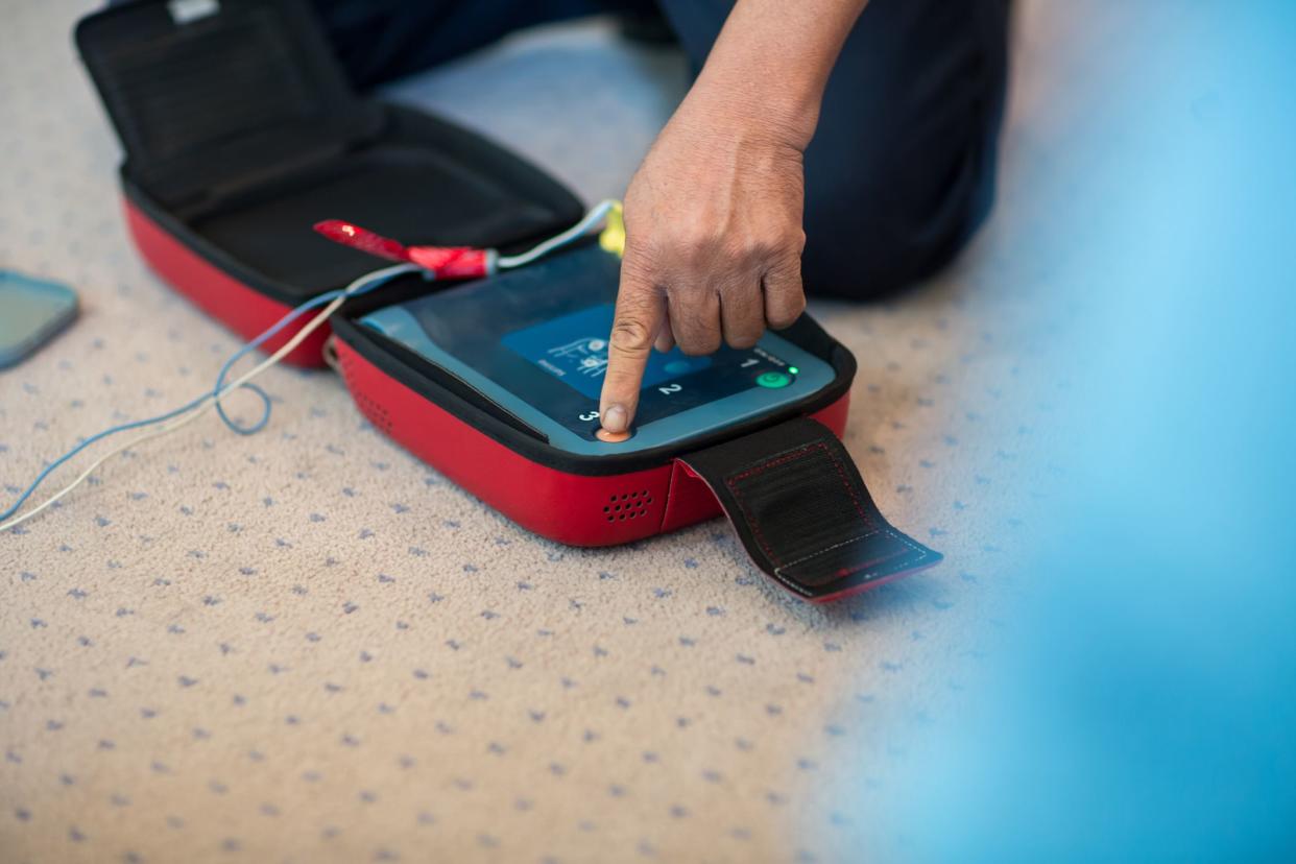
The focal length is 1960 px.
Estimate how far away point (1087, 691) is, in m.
0.754
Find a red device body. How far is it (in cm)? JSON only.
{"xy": [529, 478], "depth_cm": 79.9}
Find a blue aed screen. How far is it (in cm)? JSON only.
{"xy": [569, 352], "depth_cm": 87.2}
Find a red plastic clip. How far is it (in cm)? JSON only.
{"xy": [411, 254], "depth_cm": 90.8}
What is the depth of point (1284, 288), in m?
0.836
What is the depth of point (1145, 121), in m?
1.201
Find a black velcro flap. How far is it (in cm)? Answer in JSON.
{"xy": [808, 510], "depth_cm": 80.4}
